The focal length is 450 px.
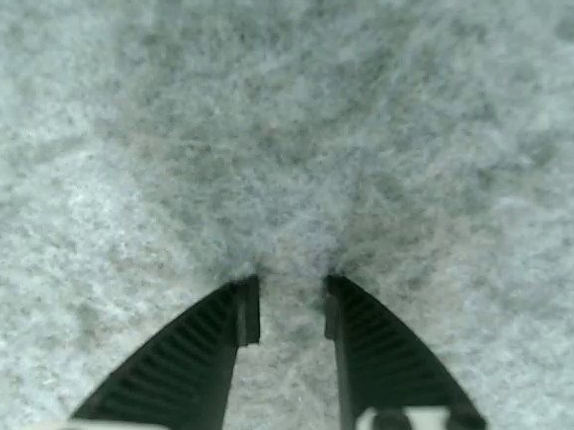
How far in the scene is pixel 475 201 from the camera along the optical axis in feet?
0.424

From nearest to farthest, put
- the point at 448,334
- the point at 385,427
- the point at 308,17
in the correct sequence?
the point at 385,427
the point at 308,17
the point at 448,334

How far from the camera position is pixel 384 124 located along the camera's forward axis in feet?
0.392

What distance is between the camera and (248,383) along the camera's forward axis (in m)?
0.162

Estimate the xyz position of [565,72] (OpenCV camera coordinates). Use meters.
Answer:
(0.067, -0.034, 0.110)

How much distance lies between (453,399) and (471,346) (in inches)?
3.34

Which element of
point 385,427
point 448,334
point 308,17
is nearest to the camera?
point 385,427

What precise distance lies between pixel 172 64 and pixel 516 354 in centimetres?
13.7

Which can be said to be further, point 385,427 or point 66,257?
point 66,257

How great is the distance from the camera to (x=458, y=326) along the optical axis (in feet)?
0.479

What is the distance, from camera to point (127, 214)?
0.433ft

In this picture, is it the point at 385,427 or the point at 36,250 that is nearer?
the point at 385,427

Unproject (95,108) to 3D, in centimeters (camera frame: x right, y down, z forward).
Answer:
(-5.0, -2.8, 11.8)

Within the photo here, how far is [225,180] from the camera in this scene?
127 mm

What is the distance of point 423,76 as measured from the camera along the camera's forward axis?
113 millimetres

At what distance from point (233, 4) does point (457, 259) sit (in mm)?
96

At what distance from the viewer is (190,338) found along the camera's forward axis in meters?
0.107

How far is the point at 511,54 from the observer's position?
0.110 metres

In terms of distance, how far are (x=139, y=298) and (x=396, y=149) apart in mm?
93

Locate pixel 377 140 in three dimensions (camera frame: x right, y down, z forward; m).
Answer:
(0.025, -0.020, 0.122)

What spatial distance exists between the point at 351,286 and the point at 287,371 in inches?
2.61

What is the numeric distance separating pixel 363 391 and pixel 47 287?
0.112m

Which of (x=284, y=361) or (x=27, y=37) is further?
(x=284, y=361)
